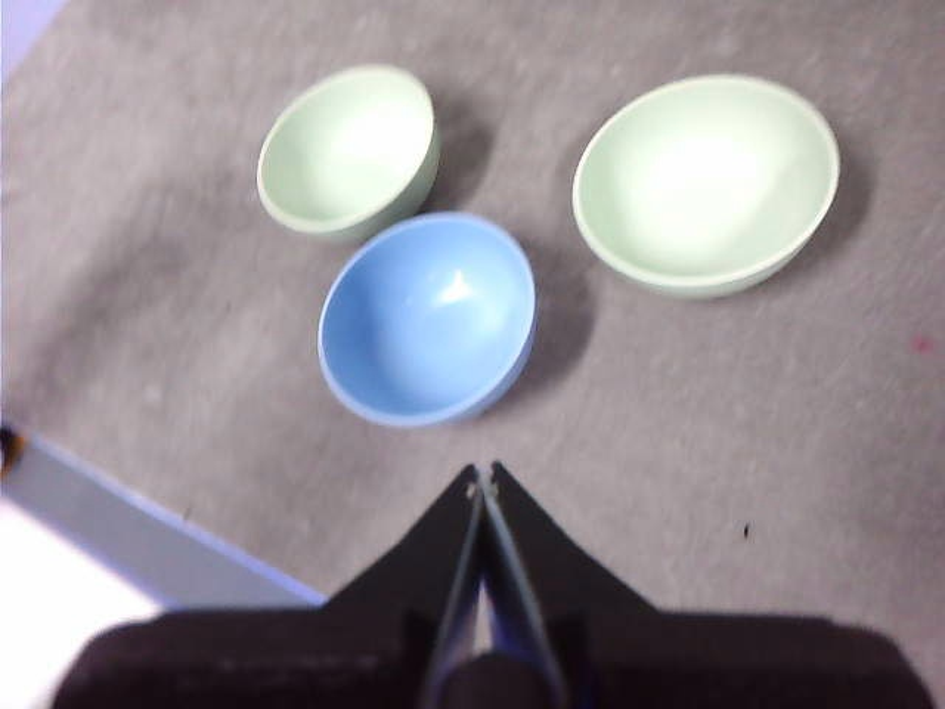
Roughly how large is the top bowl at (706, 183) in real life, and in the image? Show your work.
Physical size ~ 13.6 cm
Edges: (639, 281), (771, 83)
Size in the image = sqrt((771 - 639)**2 + (281 - 83)**2) = 238 px
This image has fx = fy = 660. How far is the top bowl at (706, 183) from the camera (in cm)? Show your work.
Depth = focal length * physical size / size in the image = 660 * 13.6 / 238 = 37.7 cm
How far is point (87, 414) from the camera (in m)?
0.518
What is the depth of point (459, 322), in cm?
44.2
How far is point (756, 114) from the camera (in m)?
0.383
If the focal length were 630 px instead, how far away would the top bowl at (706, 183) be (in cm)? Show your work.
Depth = focal length * physical size / size in the image = 630 * 13.6 / 238 = 36.0 cm
